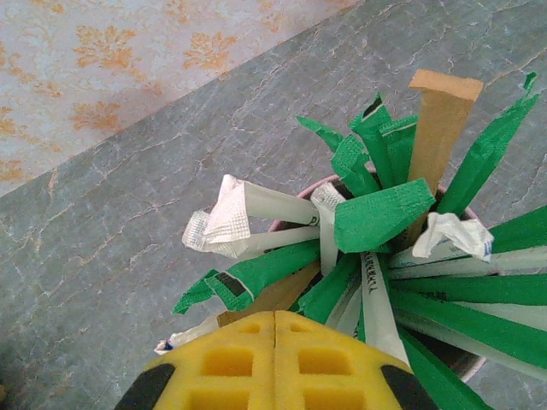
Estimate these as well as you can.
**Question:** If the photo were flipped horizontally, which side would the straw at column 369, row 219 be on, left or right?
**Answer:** left

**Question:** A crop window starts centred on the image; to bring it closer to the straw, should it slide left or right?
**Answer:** right

